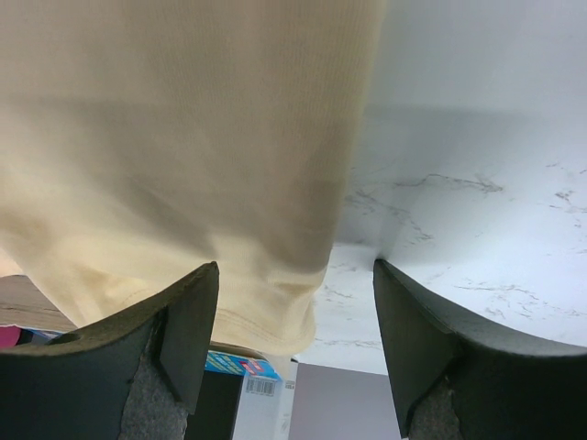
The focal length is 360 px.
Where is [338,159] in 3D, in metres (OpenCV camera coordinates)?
(0.011, -0.017, 0.097)

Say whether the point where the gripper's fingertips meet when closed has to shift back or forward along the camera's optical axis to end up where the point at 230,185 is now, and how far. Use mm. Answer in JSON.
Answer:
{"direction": "back", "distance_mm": 34}

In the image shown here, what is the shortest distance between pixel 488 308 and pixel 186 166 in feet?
0.492

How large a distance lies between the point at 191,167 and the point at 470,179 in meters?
0.082

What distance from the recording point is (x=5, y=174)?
0.126 meters

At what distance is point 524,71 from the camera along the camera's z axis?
71 millimetres

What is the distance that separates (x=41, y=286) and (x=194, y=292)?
0.376 ft

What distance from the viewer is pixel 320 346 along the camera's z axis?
0.890 feet

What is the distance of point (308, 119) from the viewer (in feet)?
0.288

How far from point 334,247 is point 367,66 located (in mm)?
80

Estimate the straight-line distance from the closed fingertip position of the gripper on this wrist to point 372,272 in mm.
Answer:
35

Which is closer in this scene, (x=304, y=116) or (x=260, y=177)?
(x=304, y=116)

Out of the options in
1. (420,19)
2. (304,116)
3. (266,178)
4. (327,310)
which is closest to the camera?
(420,19)

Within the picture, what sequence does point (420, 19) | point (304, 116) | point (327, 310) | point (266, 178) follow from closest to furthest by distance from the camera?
point (420, 19), point (304, 116), point (266, 178), point (327, 310)

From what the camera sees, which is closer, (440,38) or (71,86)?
(440,38)

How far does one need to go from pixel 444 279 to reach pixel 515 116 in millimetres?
87

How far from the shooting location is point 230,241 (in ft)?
0.464

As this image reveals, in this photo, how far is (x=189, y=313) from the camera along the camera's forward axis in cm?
10.7

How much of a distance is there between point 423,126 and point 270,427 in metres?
0.297

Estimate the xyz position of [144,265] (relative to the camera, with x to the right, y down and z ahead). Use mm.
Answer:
(-73, 21, 169)

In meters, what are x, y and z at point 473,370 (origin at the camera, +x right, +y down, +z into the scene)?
(0.031, 0.026, 0.063)

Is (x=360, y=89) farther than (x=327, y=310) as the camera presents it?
No

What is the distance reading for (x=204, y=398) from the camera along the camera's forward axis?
315mm

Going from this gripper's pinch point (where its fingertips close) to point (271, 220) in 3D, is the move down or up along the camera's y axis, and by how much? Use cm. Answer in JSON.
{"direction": "up", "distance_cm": 1.9}

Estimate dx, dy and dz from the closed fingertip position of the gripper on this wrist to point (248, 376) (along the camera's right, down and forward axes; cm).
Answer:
(-4.2, 11.4, 15.7)

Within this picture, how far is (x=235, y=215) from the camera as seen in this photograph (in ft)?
0.418

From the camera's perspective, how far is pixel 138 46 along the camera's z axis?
0.259 feet
